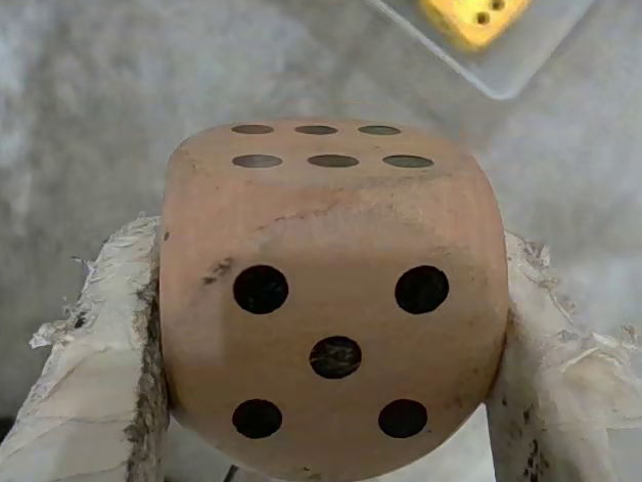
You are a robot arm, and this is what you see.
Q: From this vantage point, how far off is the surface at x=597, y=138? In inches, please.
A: 19.4
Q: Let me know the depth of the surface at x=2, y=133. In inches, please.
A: 18.7
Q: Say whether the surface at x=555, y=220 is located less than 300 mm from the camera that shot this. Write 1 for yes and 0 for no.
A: 0
